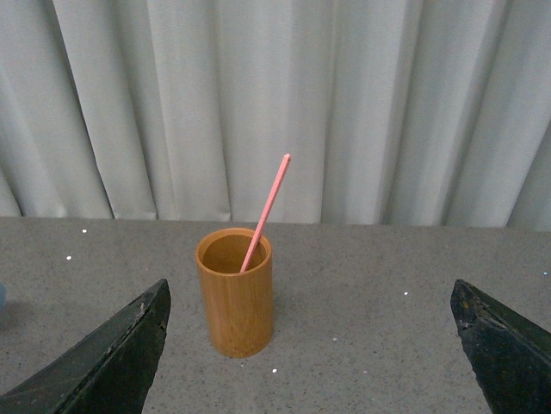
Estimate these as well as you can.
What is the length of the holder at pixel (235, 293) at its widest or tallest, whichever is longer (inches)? 5.8
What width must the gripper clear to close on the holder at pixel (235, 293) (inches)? 3.0
